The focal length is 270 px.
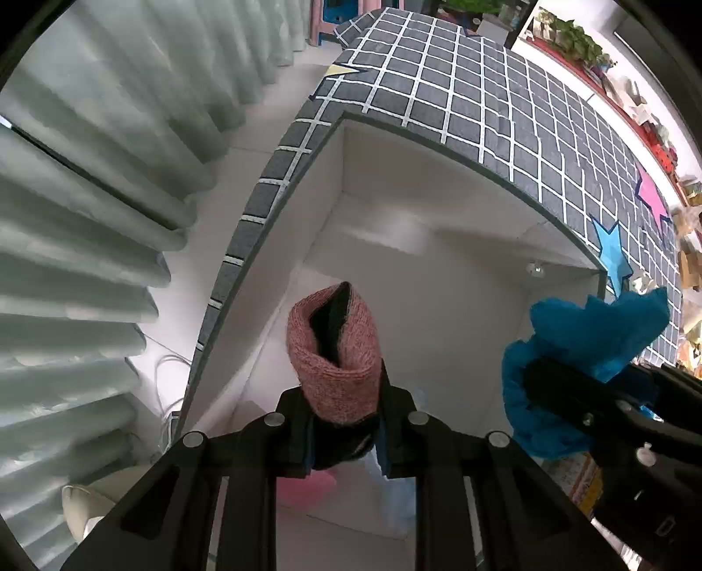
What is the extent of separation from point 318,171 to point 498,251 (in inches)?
5.92

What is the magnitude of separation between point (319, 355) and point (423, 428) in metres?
0.041

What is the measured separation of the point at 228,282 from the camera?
204 mm

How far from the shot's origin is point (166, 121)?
1.493 feet

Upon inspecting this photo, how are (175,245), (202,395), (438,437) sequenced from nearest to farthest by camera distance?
(438,437) → (202,395) → (175,245)

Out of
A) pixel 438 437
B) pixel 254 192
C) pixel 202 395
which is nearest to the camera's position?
pixel 438 437

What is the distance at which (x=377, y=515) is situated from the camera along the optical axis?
182mm

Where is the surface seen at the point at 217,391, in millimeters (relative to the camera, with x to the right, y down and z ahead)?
(-73, 53, 137)

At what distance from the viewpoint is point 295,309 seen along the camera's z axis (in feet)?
0.341

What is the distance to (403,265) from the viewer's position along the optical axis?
208 millimetres

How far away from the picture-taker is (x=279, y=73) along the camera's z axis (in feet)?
2.710

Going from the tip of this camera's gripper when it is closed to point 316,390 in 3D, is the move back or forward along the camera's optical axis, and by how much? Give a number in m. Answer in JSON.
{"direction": "back", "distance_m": 0.054}

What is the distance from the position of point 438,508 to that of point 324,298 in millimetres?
85

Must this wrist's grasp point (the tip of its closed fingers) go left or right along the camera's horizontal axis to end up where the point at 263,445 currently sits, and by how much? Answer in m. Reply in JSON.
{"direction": "left", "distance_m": 0.022}

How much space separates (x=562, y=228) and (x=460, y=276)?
0.099 meters

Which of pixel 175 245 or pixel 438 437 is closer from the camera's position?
pixel 438 437

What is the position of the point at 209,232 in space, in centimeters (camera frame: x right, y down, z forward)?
(-42.6, -21.2, 76.1)

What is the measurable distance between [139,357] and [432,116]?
102.6 centimetres

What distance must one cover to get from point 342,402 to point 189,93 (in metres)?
0.820

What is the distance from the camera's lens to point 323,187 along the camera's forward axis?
0.162 m

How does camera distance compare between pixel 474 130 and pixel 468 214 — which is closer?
pixel 468 214

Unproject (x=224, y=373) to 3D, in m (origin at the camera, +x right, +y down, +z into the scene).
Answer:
(-0.068, 0.042, 0.138)

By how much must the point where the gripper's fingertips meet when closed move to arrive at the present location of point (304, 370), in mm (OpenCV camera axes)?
(-12, -14, -52)

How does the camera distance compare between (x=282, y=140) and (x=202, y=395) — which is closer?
(x=202, y=395)

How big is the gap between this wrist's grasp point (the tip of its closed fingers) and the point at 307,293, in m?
0.089

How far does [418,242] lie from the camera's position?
210mm

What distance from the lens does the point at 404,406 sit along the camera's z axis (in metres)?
0.085
